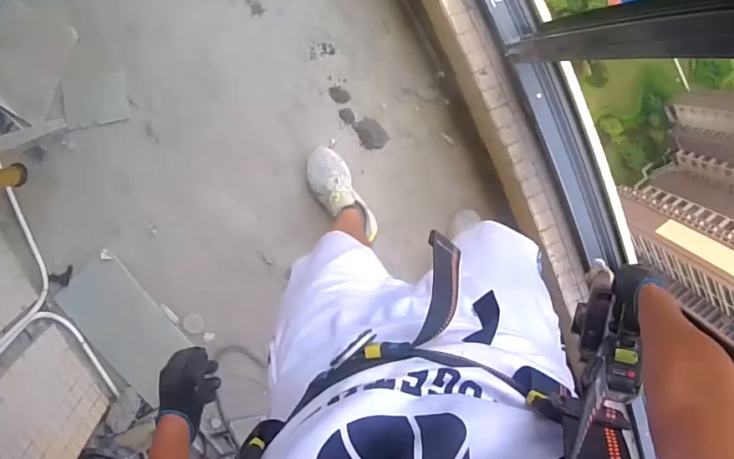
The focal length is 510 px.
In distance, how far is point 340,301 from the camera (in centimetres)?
66.1

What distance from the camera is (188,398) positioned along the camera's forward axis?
2.145 feet

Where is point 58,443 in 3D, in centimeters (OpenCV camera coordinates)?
(-91.3, 63.0, 121.2)

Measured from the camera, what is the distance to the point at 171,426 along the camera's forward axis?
582 millimetres

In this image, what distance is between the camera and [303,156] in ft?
4.47

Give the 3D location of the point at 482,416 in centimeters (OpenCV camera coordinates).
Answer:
(7.9, 13.2, 33.6)

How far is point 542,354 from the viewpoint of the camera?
0.55m

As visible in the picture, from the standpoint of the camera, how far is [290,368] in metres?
0.59

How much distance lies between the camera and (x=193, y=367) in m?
0.69

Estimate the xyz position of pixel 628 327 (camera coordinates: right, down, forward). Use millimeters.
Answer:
(376, 146, 665)

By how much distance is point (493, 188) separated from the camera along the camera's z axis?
1.41 m

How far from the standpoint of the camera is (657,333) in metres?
0.51
